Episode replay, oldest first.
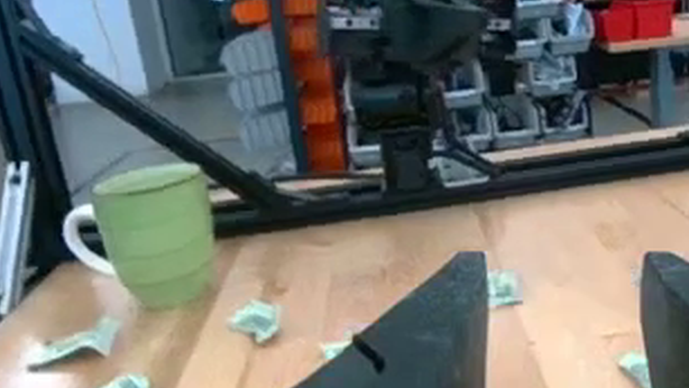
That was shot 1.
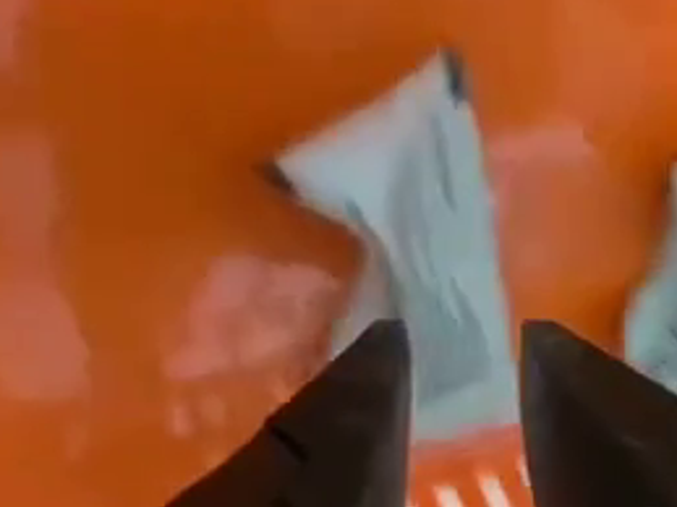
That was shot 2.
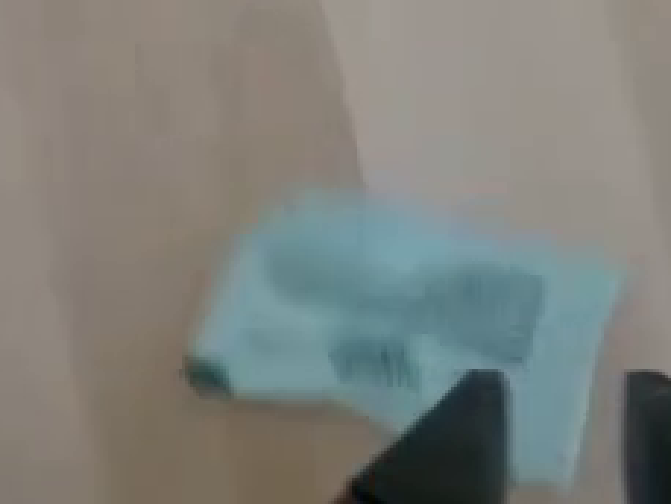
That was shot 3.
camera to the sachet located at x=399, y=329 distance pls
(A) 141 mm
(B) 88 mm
(A)
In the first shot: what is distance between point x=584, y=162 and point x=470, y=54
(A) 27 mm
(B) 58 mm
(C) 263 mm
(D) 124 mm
(C)
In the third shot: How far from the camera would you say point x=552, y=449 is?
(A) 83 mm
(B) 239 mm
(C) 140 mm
(C)
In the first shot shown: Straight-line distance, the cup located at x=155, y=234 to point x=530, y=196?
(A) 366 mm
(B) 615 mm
(A)
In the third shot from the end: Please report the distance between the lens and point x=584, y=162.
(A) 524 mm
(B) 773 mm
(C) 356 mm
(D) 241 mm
(B)
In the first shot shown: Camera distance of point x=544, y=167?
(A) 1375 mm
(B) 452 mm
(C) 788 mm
(C)
